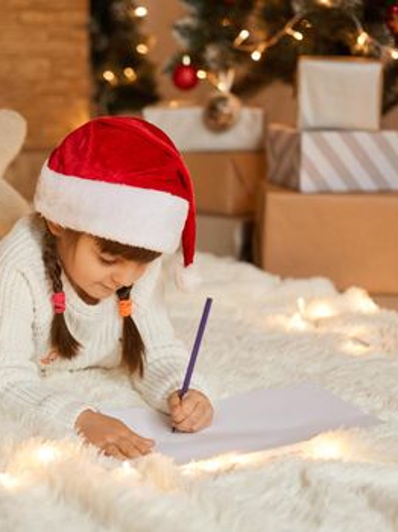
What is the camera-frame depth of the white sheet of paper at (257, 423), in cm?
138.9
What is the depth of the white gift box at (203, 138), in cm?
266.0
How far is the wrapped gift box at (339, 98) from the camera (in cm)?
235.5
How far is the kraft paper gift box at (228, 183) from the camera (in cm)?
264.3
